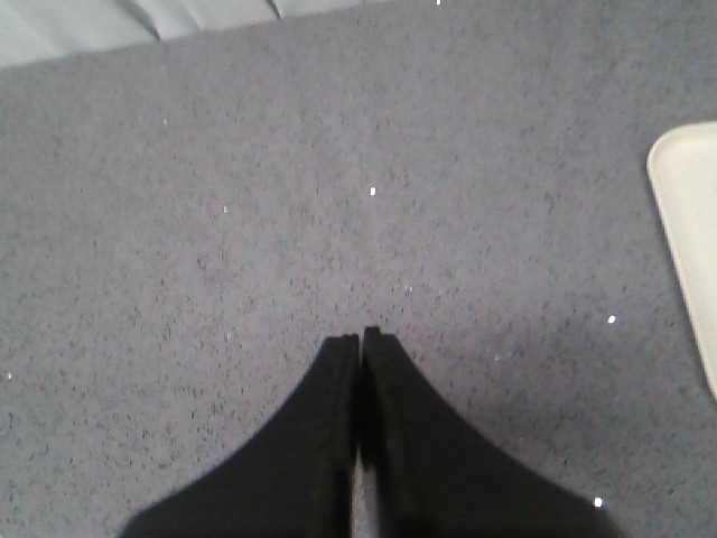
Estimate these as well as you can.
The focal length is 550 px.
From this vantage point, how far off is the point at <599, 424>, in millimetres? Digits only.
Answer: 345
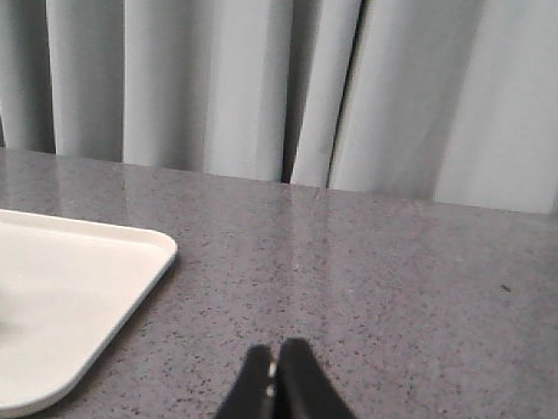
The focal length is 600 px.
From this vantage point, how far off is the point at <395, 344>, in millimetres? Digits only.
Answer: 384
